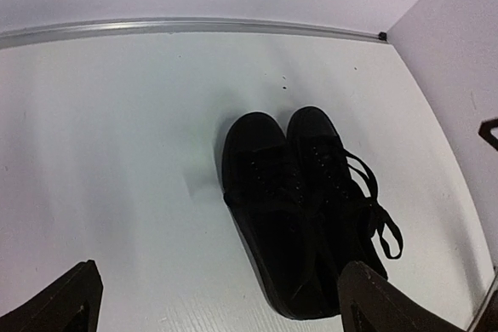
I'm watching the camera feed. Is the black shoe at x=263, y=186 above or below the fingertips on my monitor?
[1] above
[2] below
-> 1
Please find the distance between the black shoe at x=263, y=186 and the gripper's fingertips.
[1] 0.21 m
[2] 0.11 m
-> 1
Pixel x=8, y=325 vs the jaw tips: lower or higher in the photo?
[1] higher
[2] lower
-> 2
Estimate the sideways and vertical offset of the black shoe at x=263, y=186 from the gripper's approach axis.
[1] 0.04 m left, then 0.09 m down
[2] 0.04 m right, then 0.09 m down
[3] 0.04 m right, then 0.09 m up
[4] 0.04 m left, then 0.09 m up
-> 2
